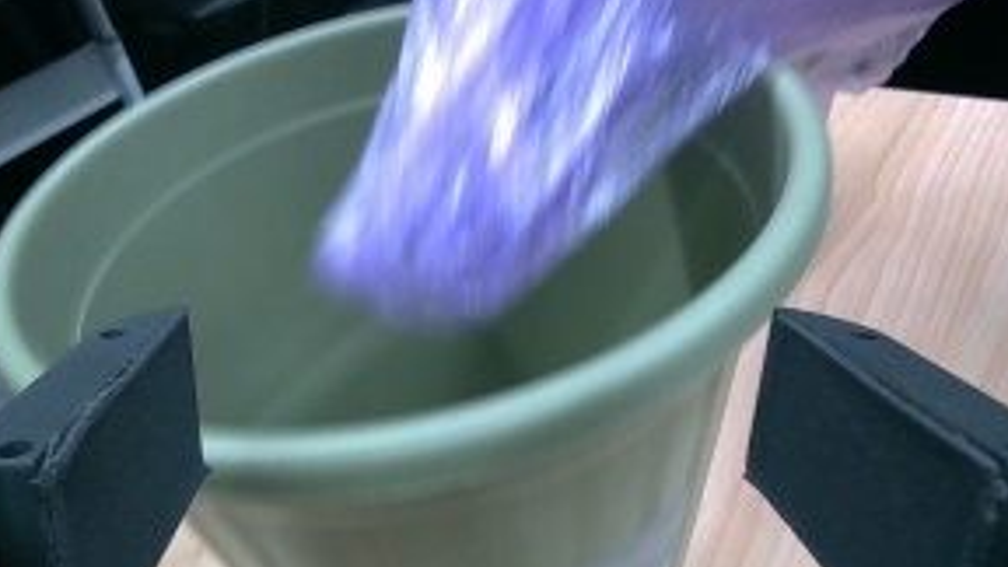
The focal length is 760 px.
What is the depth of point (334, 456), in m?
0.129
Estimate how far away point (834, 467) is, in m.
0.085
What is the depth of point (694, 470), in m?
0.194
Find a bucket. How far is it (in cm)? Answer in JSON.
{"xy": [446, 509], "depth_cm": 14.9}
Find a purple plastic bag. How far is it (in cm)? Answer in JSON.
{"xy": [593, 29], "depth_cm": 18.7}
